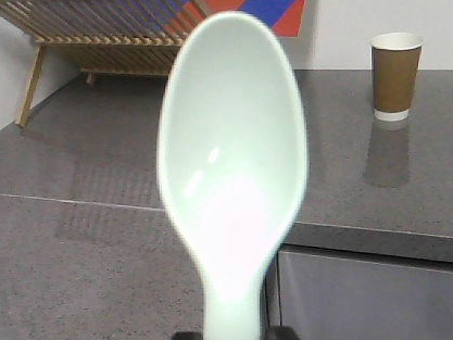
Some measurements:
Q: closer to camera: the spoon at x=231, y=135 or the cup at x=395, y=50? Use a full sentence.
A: Between the spoon at x=231, y=135 and the cup at x=395, y=50, the one more in the foreground is the spoon.
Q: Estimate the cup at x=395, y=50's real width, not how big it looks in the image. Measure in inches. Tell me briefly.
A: Width-wise, the cup at x=395, y=50 comes in at 2.7 in.
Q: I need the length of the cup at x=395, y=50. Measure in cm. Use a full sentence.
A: The object referred to as the cup at x=395, y=50 is roughly 14.9 cm long.
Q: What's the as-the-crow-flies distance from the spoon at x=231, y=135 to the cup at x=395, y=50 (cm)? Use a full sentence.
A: A string stretched from the spoon at x=231, y=135 to the cup at x=395, y=50 would measure 78.2 cm.
